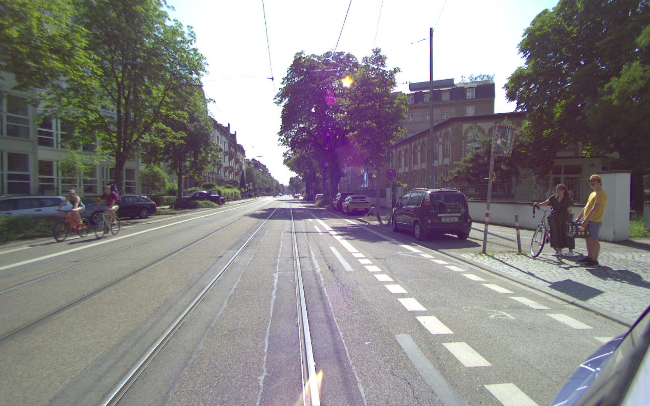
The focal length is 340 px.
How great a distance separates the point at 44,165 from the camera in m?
33.7

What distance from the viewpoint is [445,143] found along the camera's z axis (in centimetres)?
3290

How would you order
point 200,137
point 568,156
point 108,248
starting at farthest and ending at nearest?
point 200,137 > point 568,156 > point 108,248

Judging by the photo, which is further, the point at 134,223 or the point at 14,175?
the point at 14,175

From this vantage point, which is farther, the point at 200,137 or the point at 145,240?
the point at 200,137

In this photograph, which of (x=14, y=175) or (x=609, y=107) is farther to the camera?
(x=14, y=175)

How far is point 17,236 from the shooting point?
36.3ft

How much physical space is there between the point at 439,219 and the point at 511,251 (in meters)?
2.33

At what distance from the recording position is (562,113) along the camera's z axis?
2180 cm

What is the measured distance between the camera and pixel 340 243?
9936 millimetres

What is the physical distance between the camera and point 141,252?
27.6ft

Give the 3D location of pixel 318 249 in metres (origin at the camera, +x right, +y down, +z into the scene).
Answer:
(-0.06, 1.27, 8.82)

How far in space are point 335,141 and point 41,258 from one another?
95.0ft

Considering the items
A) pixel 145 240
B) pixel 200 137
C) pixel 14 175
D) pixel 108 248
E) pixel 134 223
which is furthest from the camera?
pixel 200 137

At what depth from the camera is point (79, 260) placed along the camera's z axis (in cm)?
750

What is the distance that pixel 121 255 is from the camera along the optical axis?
313 inches

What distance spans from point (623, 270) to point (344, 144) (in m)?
26.4

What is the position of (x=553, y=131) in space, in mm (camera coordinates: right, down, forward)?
(15318, -4321, 22145)

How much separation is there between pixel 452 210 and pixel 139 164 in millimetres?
41917

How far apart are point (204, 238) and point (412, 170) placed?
34.0 metres

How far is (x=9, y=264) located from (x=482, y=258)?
414 inches

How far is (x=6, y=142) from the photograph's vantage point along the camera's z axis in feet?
72.2

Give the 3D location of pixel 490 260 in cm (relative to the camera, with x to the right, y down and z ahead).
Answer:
(385, 133, 762)
